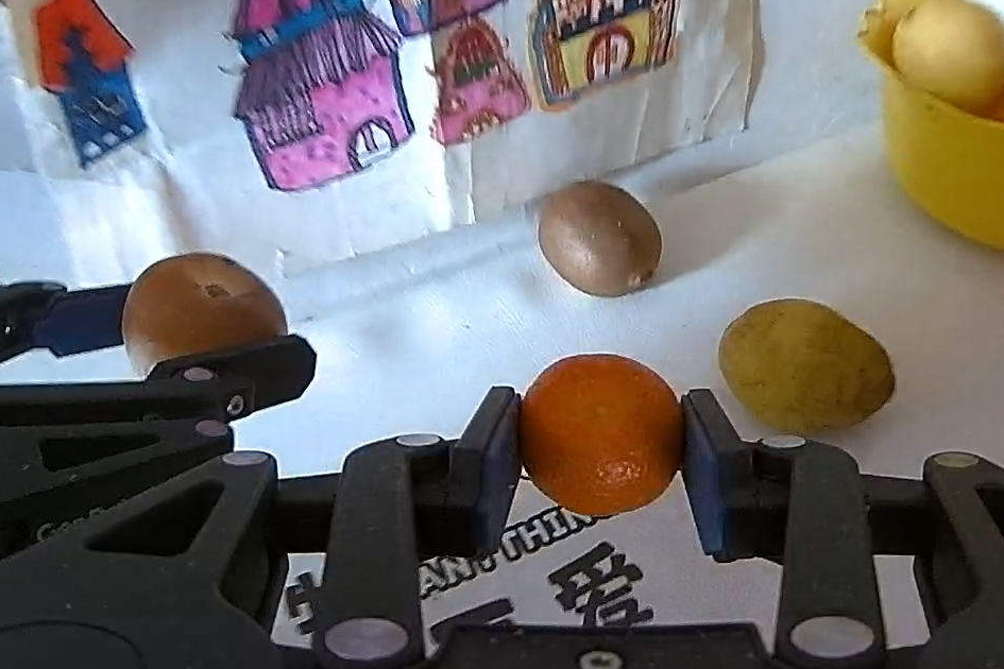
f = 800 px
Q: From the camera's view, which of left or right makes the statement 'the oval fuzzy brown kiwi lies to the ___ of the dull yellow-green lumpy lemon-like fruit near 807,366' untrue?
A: Right
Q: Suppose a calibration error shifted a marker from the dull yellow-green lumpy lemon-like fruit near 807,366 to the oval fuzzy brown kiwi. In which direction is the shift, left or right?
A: Left
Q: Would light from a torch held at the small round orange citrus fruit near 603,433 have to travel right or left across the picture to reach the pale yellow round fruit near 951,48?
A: Right
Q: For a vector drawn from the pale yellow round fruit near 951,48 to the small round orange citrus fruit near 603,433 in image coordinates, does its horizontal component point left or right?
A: Left
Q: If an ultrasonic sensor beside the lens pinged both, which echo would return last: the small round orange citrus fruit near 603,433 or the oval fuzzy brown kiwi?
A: The oval fuzzy brown kiwi
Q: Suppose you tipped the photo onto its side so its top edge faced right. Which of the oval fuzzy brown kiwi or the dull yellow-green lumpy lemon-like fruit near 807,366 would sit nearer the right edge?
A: The oval fuzzy brown kiwi
